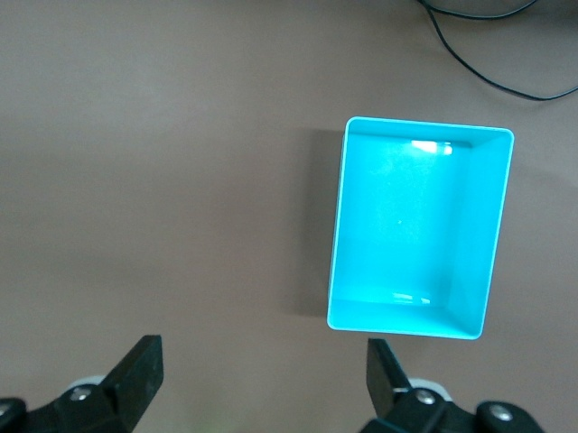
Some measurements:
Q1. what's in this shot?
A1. A bright blue rectangular container sits on a plain grey-brown surface, with two black gripper fingers at the bottom and a dark cable at the top right.

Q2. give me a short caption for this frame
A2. Blue bin in front of gripper fingers

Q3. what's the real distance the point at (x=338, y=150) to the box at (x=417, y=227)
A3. 19.6cm.

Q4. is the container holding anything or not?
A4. No, it's empty.

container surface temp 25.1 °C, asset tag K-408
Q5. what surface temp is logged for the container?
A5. 25.1 °C

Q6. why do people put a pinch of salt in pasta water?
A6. It seasons the pasta as it cooks.

